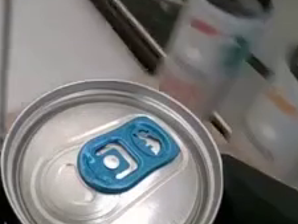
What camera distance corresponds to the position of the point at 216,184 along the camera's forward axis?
10.1cm

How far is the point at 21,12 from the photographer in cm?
57.8

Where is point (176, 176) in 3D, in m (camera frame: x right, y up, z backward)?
(0.006, -0.015, -0.103)

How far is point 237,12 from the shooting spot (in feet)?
1.03

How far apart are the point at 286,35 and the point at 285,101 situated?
88.45 inches

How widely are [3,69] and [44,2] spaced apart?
160mm

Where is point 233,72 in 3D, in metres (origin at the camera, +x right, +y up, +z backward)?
(0.063, 0.031, -0.348)

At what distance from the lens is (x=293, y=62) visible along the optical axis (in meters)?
0.29

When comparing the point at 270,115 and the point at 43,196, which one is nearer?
the point at 43,196

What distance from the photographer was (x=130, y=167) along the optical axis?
101mm

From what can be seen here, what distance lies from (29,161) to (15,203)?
0.01 m

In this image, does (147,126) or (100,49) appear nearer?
(147,126)

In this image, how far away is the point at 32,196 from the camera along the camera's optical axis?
0.304ft

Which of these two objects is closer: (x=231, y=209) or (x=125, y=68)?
(x=231, y=209)

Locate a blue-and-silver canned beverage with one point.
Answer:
(113, 176)

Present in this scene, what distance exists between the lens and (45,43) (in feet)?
1.80

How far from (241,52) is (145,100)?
0.23 meters

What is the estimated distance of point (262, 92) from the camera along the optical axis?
306 mm
